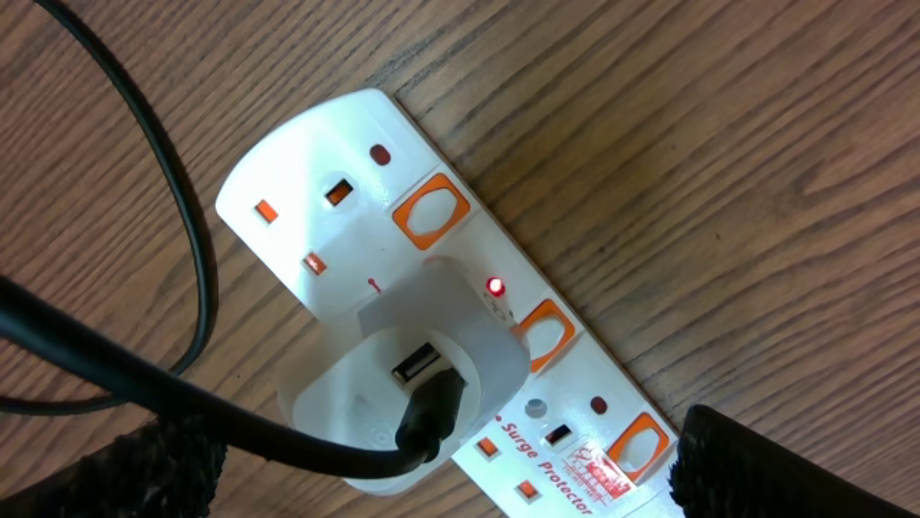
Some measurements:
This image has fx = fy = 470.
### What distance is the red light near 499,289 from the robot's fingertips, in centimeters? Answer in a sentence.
The red light near 499,289 lies roughly 6.1 centimeters from the fingertips.

